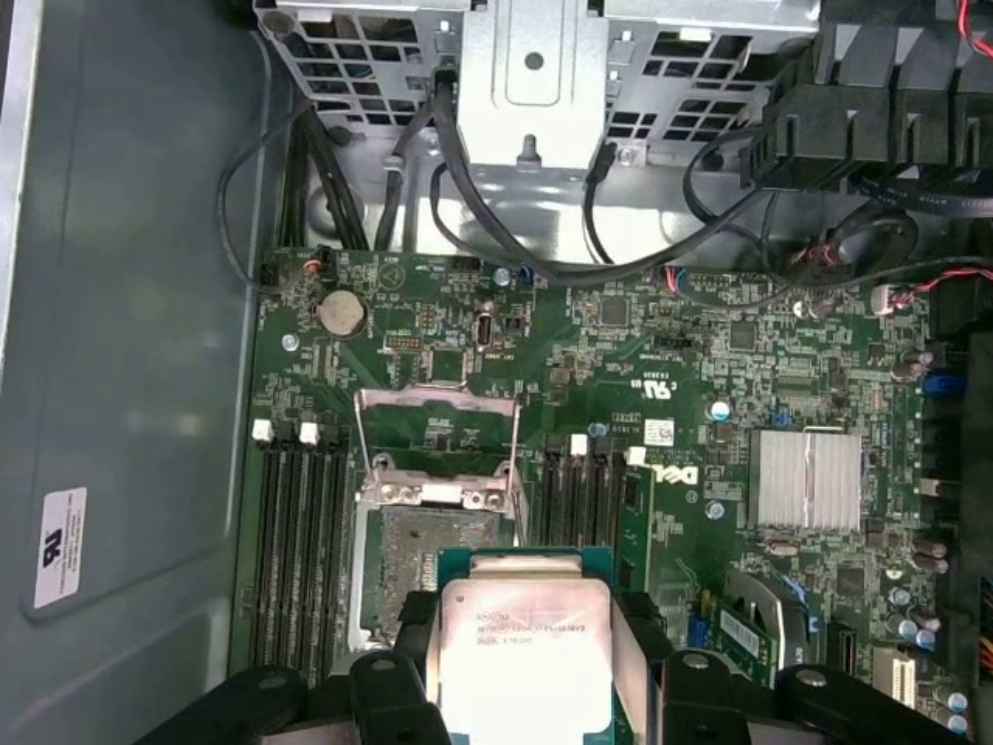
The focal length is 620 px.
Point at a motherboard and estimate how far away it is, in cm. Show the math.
Location: (446, 402)
Opposite edges: (246, 461), (926, 497)
Size in the image = √((926 - 246)² + (497 - 461)²) = 681 px
Real size ≈ 30.2 cm
Distance from the camera = focal length · real size / size in the image = 620 · 30.2 / 681 = 27.5 cm
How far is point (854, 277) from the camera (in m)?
0.27
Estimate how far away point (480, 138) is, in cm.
20.0
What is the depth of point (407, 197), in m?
0.30
